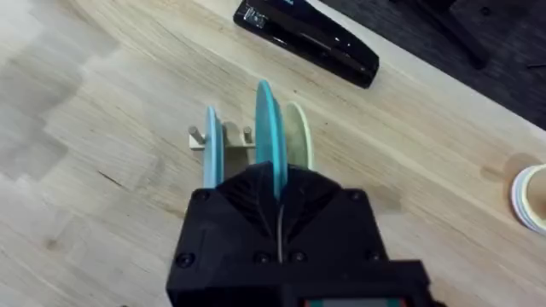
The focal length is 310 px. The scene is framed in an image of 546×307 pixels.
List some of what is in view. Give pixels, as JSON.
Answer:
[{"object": "turquoise plate", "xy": [268, 128]}, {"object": "rack", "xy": [224, 140]}]

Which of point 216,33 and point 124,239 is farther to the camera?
point 216,33

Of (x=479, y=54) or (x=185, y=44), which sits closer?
(x=185, y=44)

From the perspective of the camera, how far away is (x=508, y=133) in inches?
15.37

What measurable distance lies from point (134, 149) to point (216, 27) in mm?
174

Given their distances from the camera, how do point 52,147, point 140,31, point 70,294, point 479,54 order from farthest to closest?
point 479,54 > point 140,31 > point 52,147 > point 70,294

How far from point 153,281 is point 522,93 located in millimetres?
1666

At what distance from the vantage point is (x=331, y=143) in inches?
14.46

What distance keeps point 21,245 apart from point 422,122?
1.519ft

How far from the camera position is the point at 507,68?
140.1cm

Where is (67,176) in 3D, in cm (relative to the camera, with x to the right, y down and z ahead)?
(-22.4, 3.0, 33.4)

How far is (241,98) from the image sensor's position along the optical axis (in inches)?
14.46

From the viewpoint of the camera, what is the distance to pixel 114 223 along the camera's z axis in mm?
330

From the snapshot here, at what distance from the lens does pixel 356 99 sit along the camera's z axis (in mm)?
380

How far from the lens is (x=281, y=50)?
1.256 feet

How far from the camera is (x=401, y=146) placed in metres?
0.375

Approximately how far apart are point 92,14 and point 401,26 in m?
1.346

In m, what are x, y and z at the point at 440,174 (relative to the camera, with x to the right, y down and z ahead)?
(0.196, 0.031, 0.373)
